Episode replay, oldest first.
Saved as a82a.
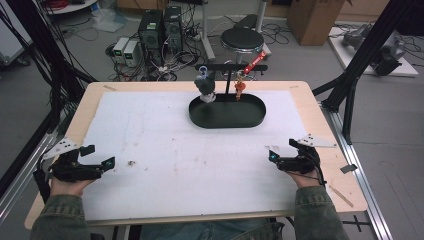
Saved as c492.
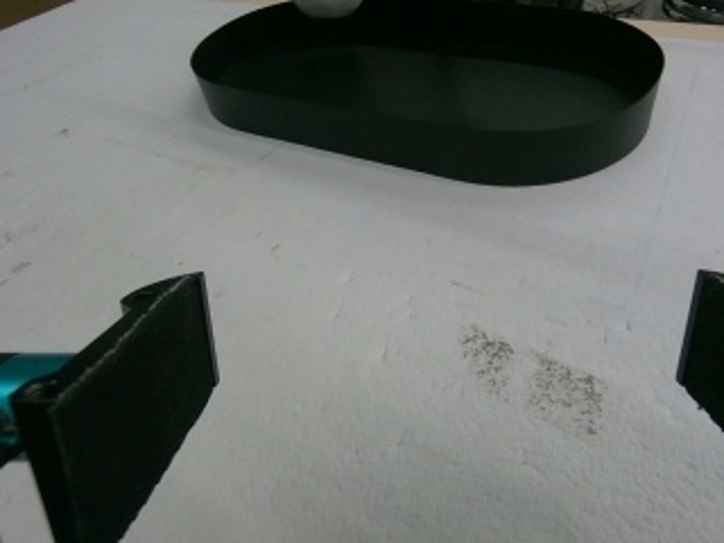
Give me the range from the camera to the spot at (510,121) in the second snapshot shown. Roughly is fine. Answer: 272 millimetres
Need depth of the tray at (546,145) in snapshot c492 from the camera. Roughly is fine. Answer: 214 millimetres
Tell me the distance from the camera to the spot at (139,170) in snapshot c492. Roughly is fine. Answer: 295 millimetres
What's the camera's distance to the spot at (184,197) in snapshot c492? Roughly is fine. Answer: 267 millimetres
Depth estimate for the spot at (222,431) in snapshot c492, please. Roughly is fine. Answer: 165 millimetres
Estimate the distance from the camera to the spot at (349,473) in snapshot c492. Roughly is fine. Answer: 148 millimetres
